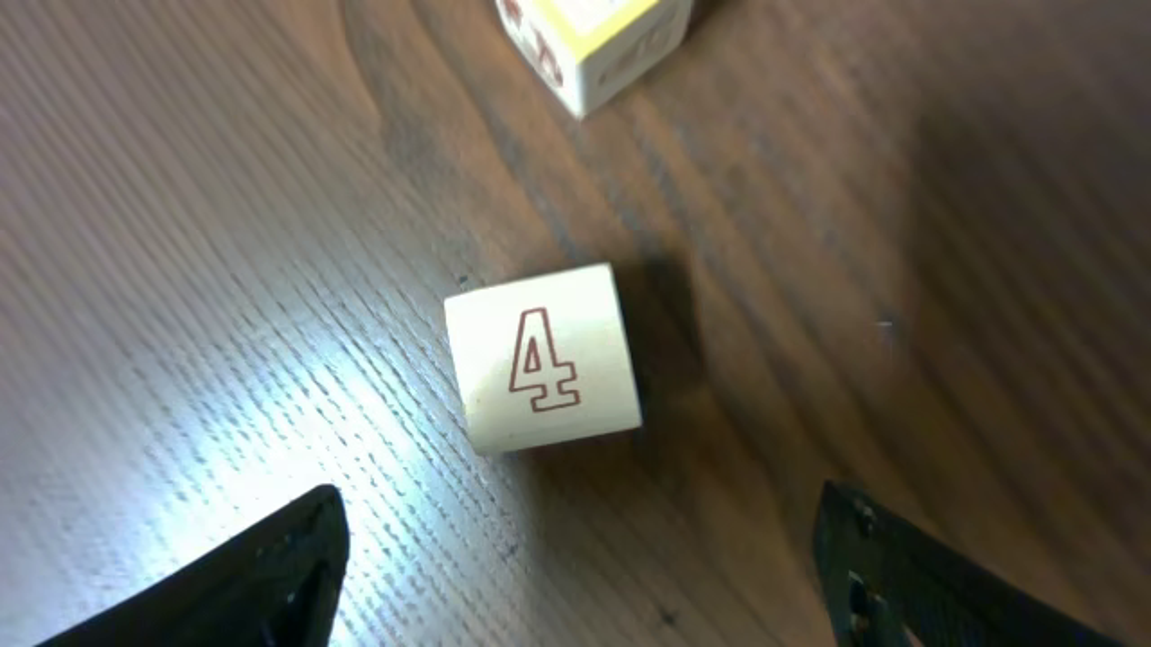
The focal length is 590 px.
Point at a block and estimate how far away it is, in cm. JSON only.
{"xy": [542, 360], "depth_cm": 10.1}
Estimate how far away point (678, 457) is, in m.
0.13
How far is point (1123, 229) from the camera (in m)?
0.13
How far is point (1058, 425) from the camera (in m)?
0.13
